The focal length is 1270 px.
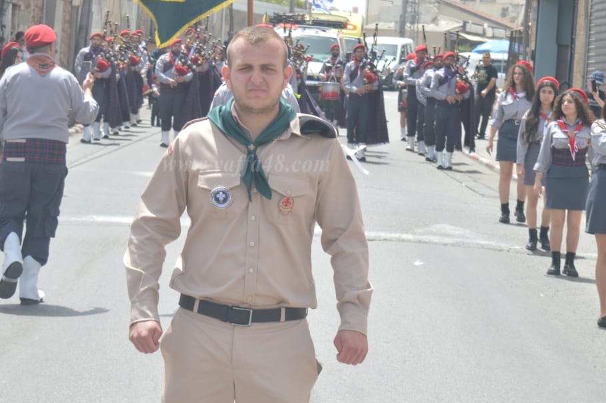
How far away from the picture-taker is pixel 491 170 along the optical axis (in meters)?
24.2

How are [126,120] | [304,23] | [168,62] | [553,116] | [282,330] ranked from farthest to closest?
[304,23] > [126,120] > [168,62] > [553,116] > [282,330]

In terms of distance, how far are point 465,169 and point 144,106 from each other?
18.6 m

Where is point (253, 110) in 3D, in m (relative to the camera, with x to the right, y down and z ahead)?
(-0.17, -0.31, 4.25)

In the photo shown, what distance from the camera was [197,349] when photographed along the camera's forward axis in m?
4.16

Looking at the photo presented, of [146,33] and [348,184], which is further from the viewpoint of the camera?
[146,33]

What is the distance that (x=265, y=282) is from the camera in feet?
13.7

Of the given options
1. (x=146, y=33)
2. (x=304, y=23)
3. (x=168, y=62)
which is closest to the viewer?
(x=168, y=62)

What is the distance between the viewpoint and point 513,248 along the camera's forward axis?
13725mm

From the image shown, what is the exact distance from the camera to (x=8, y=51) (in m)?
14.3

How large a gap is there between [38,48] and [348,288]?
17.8ft

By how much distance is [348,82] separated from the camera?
24.4m

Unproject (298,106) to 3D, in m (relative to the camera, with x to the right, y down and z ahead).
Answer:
(-0.04, -0.73, 9.71)

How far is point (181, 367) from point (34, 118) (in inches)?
204

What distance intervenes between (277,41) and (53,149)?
5.12 m

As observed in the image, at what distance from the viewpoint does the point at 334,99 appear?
2835 cm

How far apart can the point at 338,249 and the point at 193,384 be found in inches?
26.5

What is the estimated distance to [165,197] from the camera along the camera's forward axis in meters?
4.30

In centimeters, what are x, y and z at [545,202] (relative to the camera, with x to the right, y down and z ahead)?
(225, 1, 1192)

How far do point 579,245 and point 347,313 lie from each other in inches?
429

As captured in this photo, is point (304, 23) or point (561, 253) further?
point (304, 23)

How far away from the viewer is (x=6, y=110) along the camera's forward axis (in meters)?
9.12

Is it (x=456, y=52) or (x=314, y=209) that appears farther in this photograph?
(x=456, y=52)
